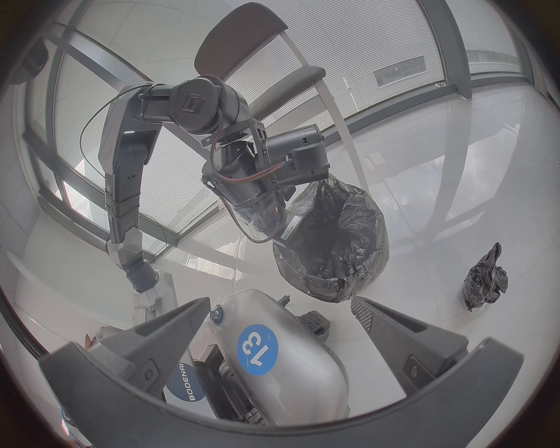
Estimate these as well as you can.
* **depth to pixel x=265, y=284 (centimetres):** 61
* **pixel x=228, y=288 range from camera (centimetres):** 75
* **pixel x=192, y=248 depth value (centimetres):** 128
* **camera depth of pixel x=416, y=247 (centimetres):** 33
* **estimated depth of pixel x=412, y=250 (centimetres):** 34
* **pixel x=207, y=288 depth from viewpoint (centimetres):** 86
